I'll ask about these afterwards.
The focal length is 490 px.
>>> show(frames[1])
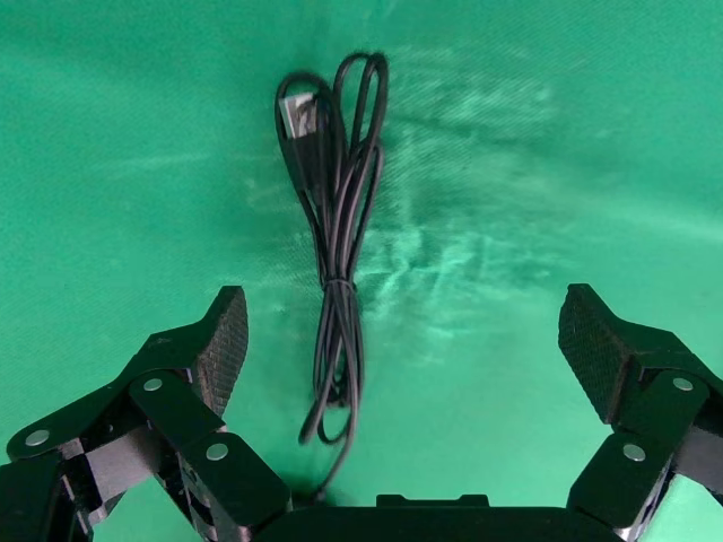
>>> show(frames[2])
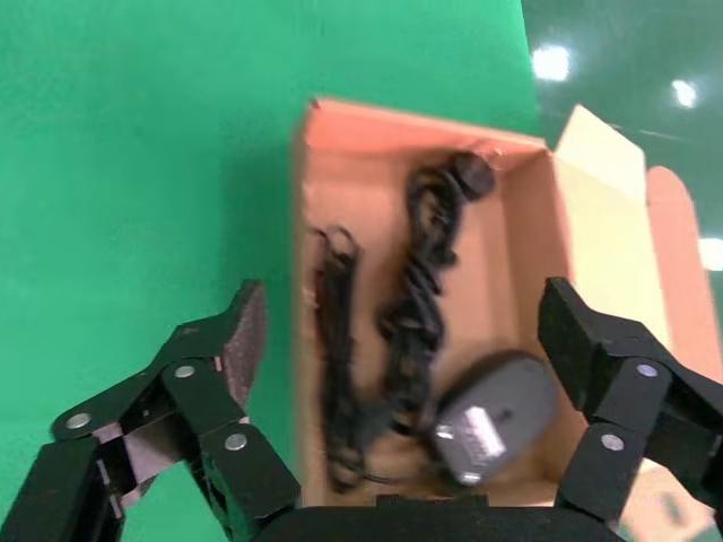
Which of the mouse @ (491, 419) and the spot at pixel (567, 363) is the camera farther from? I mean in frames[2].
The mouse @ (491, 419).

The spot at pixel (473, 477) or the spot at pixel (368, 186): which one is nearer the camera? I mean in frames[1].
The spot at pixel (368, 186).

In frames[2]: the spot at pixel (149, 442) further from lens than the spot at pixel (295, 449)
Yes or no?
No.

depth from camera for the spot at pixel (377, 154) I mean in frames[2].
Approximately 32.0 cm.

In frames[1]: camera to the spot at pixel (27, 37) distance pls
Approximately 15.0 cm.

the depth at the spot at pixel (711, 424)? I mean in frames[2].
Approximately 9.4 cm.

